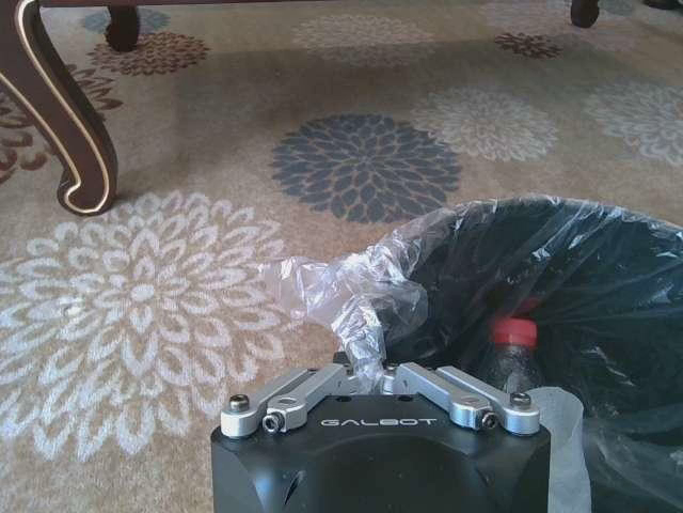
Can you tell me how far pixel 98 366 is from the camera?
50.8 cm

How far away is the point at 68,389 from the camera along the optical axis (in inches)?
19.11

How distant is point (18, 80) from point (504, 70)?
3.716 ft

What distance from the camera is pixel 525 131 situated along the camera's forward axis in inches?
37.63

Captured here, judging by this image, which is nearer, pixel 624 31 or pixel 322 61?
pixel 322 61

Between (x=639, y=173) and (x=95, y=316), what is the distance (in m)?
1.021

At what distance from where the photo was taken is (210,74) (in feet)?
3.505

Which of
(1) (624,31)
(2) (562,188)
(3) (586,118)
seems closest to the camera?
(2) (562,188)

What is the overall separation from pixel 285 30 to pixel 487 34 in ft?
2.163

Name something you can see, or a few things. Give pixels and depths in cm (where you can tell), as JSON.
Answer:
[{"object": "bin", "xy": [576, 278]}, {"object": "curved table leg", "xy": [59, 128], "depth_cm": 58.3}, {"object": "red cap", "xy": [514, 335]}]

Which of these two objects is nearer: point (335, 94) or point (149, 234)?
point (149, 234)

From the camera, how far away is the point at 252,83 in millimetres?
1045

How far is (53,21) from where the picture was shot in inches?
48.80

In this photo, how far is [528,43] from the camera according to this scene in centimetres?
134.7

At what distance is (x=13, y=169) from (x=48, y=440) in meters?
0.555

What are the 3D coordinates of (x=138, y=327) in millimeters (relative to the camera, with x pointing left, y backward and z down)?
(270, -548, 84)

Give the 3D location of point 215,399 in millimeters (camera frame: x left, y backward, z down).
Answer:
(151, -489, 158)

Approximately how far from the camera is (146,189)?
741 millimetres
